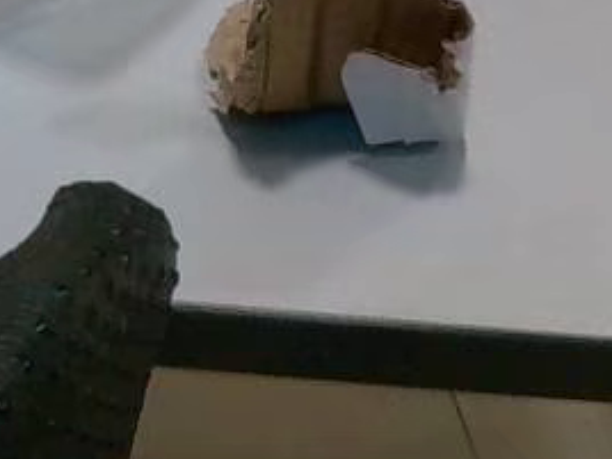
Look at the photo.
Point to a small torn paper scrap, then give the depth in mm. (341,46), 175 mm
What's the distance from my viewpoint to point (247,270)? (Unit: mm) 173 mm
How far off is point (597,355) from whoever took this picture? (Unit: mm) 166 mm
